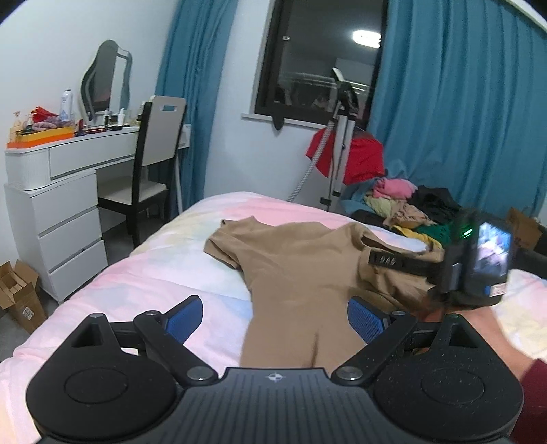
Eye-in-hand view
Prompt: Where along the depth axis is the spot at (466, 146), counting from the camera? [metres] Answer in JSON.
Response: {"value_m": 1.29}

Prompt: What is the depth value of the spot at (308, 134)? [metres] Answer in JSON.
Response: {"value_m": 1.59}

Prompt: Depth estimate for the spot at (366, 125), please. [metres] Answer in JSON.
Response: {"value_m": 1.45}

